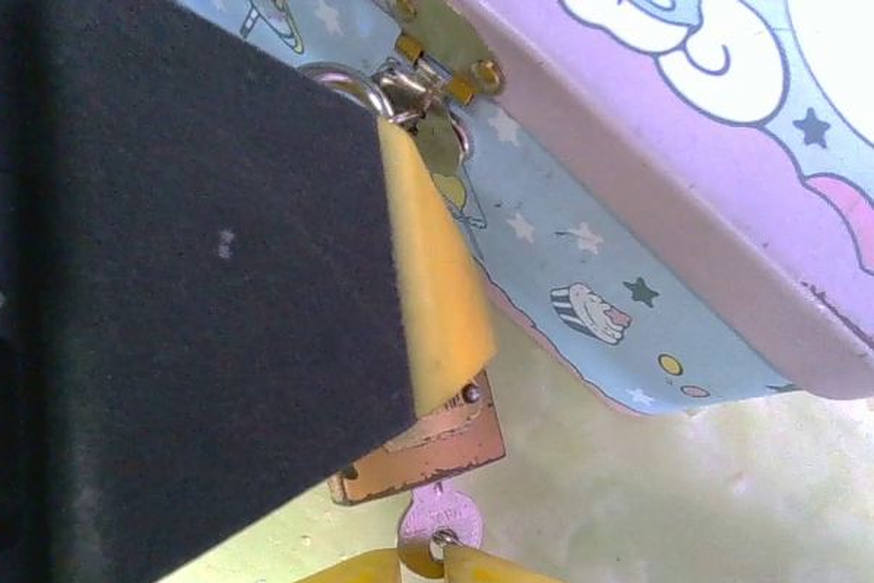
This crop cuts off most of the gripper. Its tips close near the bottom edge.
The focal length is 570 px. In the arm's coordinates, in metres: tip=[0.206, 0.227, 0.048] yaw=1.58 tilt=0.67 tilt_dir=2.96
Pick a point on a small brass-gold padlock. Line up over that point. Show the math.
Small brass-gold padlock: at (428, 443)
Going straight down, the gripper lands at: (414, 568)
Gap right in the picture ≈ 0.000 m
Gap up in the picture ≈ 0.021 m
Picture right, in the arm's axes = (cos(yaw), sin(yaw)) = (cos(1.58), sin(1.58)) = (-0.009, 1.000)
Picture up, in the arm's axes = (-sin(yaw), cos(yaw)) = (-1.000, -0.009)
Move = gap right × picture right + gap up × picture up = 0.000 × (-0.009, 1.000) + 0.021 × (-1.000, -0.009) = (-0.021, 0.000) m
Target = tip + move = (0.206, 0.227) + (-0.021, 0.000) = (0.185, 0.227) m
Length of the move = √((-0.021)² + 0.000²) = 0.021 m
Already lined up (within 0.02 m)? 0.021 ≥ 0.02, so no
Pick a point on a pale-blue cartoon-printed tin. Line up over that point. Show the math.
Pale-blue cartoon-printed tin: at (699, 219)
Going straight down, the gripper lands at: (414, 568)
Gap right in the picture ≈ 0.036 m
Gap up in the picture ≈ 0.051 m
Picture right, in the arm's axes = (cos(yaw), sin(yaw)) = (cos(1.58), sin(1.58)) = (-0.009, 1.000)
Picture up, in the arm's axes = (-sin(yaw), cos(yaw)) = (-1.000, -0.009)
Move = gap right × picture right + gap up × picture up = 0.036 × (-0.009, 1.000) + 0.051 × (-1.000, -0.009) = (-0.051, 0.036) m
Target = tip + move = (0.206, 0.227) + (-0.051, 0.036) = (0.155, 0.263) m
Length of the move = √((-0.051)² + 0.036²) = 0.062 m
Already lined up (within 0.02 m)? 0.062 ≥ 0.02, so no
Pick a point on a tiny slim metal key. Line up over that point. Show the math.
Tiny slim metal key: at (440, 516)
Going straight down, the gripper lands at: (414, 568)
Gap right in the picture ≈ 0.005 m
Gap up in the picture ≈ 0.009 m
Picture right, in the arm's axes = (cos(yaw), sin(yaw)) = (cos(1.58), sin(1.58)) = (-0.009, 1.000)
Picture up, in the arm's axes = (-sin(yaw), cos(yaw)) = (-1.000, -0.009)
Move = gap right × picture right + gap up × picture up = 0.005 × (-0.009, 1.000) + 0.009 × (-1.000, -0.009) = (-0.009, 0.005) m
Target = tip + move = (0.206, 0.227) + (-0.009, 0.005) = (0.197, 0.232) m
Length of the move = √((-0.009)² + 0.005²) = 0.010 m
Already lined up (within 0.02 m)? 0.010 < 0.02, so yes
